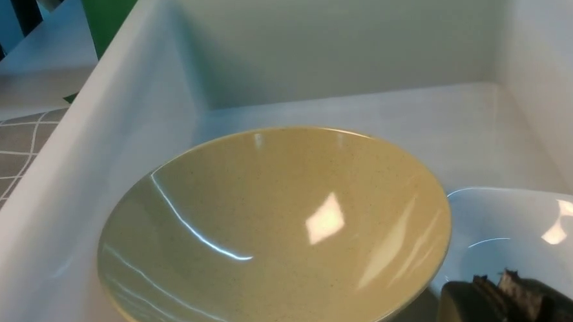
The camera sees the spot at pixel (354, 71) at a depth of 64 centimeters.
Comparing the spot at pixel (196, 78) with the spot at pixel (16, 277), the nearer to the camera is the spot at pixel (16, 277).
As far as I can tell, the spot at pixel (405, 260) is 37 centimeters from the camera.
Out of the spot at pixel (397, 100) and the spot at pixel (103, 134), the one further from the camera is the spot at pixel (397, 100).
